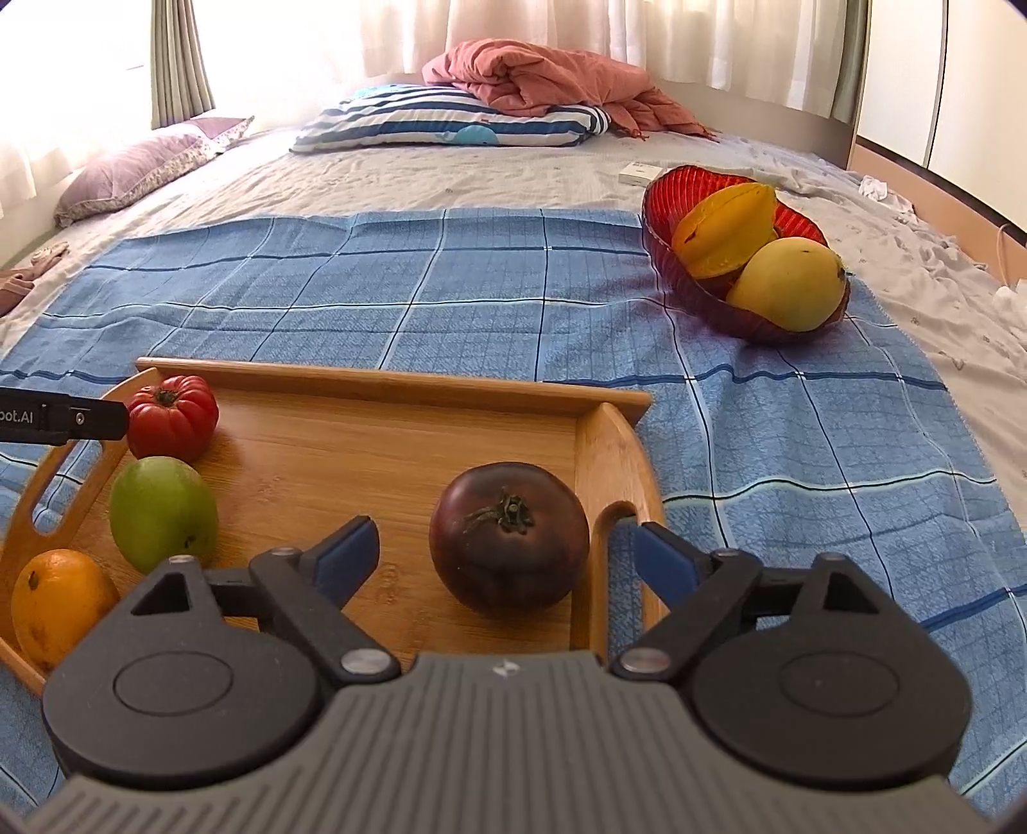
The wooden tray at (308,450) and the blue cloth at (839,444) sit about 0.338 m from each other.
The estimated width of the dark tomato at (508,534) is 0.063 m.
